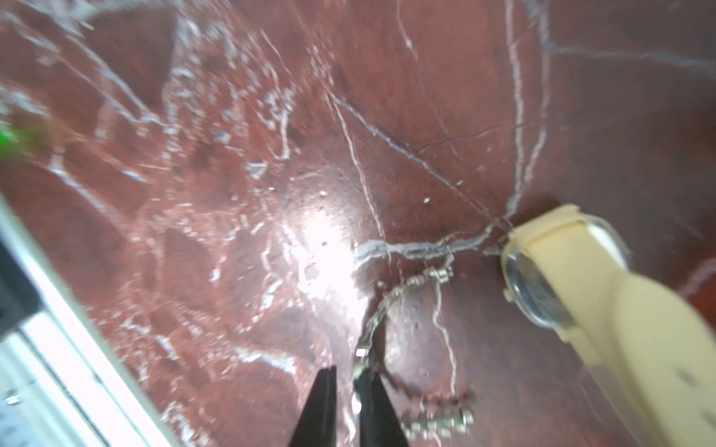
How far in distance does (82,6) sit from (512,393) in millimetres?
222

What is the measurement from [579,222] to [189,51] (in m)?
0.142

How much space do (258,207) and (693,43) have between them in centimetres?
14.3

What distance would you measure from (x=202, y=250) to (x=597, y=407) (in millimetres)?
169

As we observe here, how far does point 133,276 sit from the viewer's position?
0.468 feet

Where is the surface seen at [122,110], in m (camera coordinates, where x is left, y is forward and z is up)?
(0.098, 0.119, 0.044)

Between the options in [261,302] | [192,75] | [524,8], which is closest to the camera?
[524,8]

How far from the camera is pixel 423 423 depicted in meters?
0.136

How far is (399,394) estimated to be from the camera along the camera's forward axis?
0.440 ft

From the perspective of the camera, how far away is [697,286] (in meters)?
0.102

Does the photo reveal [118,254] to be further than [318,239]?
Yes

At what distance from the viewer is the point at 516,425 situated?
12.8 cm

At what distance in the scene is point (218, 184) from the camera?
121 millimetres

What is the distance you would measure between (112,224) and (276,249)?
83 millimetres

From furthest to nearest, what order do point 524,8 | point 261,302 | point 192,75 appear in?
point 261,302 → point 192,75 → point 524,8

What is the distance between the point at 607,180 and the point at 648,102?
0.88 inches

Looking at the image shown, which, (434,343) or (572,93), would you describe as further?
(434,343)

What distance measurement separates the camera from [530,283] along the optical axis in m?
0.103

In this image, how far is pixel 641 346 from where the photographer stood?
59 millimetres

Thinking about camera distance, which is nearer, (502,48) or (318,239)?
(502,48)

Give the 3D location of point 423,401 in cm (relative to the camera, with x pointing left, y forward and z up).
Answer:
(-2.8, 13.3, -7.1)

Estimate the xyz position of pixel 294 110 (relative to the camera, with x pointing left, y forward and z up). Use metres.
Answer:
(0.024, 0.107, 0.039)

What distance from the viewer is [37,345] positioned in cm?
16.7
